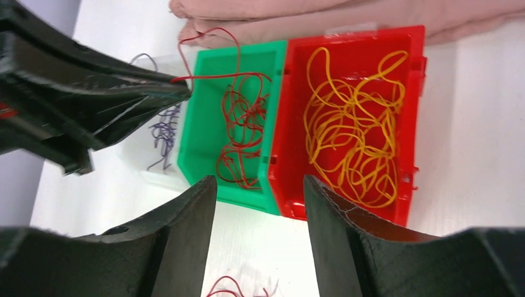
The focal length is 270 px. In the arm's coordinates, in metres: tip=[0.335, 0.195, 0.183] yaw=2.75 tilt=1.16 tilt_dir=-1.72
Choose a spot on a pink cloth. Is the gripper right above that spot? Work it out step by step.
Pink cloth: at (454, 18)
Going straight down, the gripper lands at: (334, 192)
Error right in the picture ≈ 0.128 m
Error up in the picture ≈ 0.159 m
Picture right, in the arm's axes = (cos(yaw), sin(yaw)) = (cos(2.75), sin(2.75)) = (-0.924, 0.382)
Picture up, in the arm's axes = (-sin(yaw), cos(yaw)) = (-0.382, -0.924)
Move = error right × picture right + error up × picture up = 0.128 × (-0.924, 0.382) + 0.159 × (-0.382, -0.924) = (-0.179, -0.098) m
Goal = tip + move = (0.335, 0.195) + (-0.179, -0.098) = (0.156, 0.097) m
Distance to move = √((-0.179)² + (-0.098)²) = 0.204 m
Lined up (within 0.02 m)? 0.204 ≥ 0.02, so no
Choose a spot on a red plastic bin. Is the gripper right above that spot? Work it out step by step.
Red plastic bin: at (358, 49)
Going straight down, the gripper lands at: (334, 192)
Error right in the picture ≈ 0.045 m
Error up in the picture ≈ 0.126 m
Picture right, in the arm's axes = (cos(yaw), sin(yaw)) = (cos(2.75), sin(2.75)) = (-0.924, 0.382)
Picture up, in the arm's axes = (-sin(yaw), cos(yaw)) = (-0.382, -0.924)
Move = error right × picture right + error up × picture up = 0.045 × (-0.924, 0.382) + 0.126 × (-0.382, -0.924) = (-0.090, -0.099) m
Goal = tip + move = (0.335, 0.195) + (-0.090, -0.099) = (0.245, 0.096) m
Distance to move = √((-0.090)² + (-0.099)²) = 0.134 m
Lined up (within 0.02 m)? 0.134 ≥ 0.02, so no
